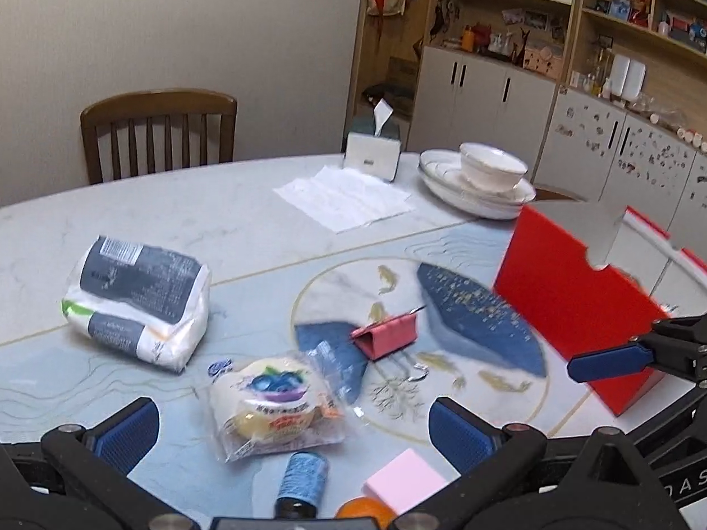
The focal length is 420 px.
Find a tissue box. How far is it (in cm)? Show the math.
Pixel: (375, 156)
Endpoints: (346, 141), (400, 152)
Size in the image = √((400 − 346)² + (152 − 141)²) = 55 px
Real size ≈ 8.7 cm
Depth = focal length × real size / size in the image = 420 × 8.7 / 55 = 66.4 cm
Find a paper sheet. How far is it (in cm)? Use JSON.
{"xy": [344, 199], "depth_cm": 57.9}
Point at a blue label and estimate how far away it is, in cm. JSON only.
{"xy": [306, 470], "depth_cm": 22.5}
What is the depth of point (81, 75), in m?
0.93
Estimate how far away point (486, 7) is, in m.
2.08
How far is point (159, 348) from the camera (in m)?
0.30
